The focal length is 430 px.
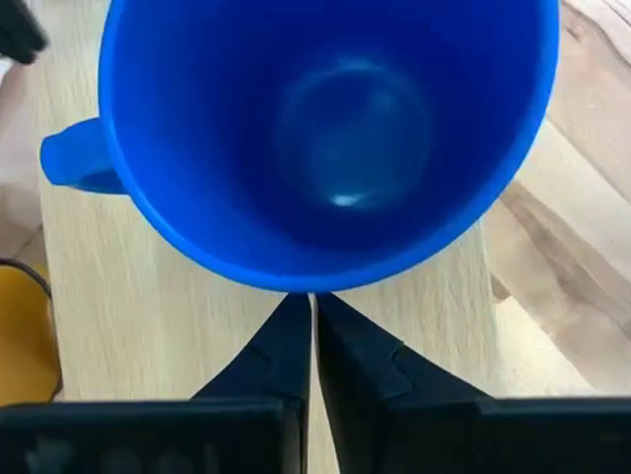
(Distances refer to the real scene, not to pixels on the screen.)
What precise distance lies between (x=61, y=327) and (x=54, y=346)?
0.19m

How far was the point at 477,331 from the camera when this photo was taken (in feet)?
0.54

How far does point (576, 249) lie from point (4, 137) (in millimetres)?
411

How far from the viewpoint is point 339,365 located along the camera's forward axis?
8.4 cm

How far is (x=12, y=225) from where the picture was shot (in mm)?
333

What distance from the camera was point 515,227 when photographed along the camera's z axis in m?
0.29

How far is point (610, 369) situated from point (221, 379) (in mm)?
307

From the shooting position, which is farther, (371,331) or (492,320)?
(492,320)

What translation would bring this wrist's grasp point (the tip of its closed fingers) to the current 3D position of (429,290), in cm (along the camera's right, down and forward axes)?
(4.2, 0.2, 5.8)

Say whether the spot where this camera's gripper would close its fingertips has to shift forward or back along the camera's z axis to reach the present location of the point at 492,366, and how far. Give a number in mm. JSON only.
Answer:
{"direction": "forward", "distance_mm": 55}

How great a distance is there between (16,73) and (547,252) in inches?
15.61

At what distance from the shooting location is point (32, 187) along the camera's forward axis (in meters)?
0.32

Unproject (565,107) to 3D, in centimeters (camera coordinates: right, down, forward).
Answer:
(16.1, -8.4, 28.8)

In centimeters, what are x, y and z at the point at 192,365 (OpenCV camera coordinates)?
(-5.4, 5.6, 18.3)

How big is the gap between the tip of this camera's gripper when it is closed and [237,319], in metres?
0.08

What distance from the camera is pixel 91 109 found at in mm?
185

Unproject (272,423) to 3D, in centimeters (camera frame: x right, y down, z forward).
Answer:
(-0.4, 1.5, 3.5)

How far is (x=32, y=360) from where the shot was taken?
0.32m

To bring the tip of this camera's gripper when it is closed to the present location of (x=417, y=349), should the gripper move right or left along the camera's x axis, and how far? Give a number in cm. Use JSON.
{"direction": "right", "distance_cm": 3.8}

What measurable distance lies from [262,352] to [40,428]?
0.133ft

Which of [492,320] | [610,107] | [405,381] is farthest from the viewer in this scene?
[610,107]

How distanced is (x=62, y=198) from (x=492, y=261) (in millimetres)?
262

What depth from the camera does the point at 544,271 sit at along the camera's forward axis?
29.1cm

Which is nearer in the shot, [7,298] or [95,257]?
[95,257]

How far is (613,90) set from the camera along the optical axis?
0.927ft

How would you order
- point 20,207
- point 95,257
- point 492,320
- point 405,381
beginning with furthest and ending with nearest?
point 20,207
point 95,257
point 492,320
point 405,381

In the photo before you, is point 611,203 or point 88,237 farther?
point 611,203
